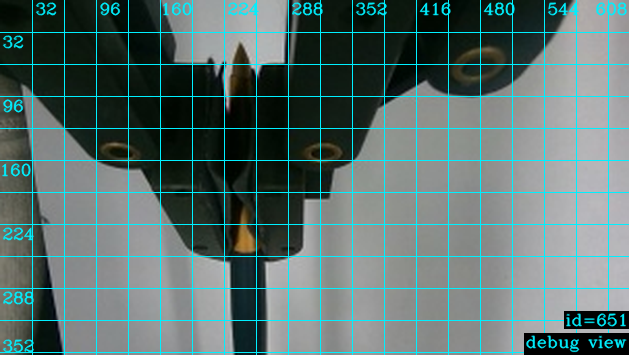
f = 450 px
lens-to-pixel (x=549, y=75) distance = 6.7 inches.
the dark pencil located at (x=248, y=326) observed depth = 3.9 inches.
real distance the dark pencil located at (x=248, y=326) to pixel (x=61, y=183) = 4.4 inches.
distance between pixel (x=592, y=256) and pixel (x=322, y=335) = 4.3 inches.
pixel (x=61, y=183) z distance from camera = 6.6 inches.
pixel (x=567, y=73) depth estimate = 6.7 inches.
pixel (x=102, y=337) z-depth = 7.0 inches.
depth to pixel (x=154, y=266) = 6.8 inches.
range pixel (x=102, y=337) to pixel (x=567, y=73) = 8.1 inches.
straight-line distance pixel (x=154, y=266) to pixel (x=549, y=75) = 6.5 inches.
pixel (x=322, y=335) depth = 7.1 inches.
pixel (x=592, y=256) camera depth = 7.1 inches.
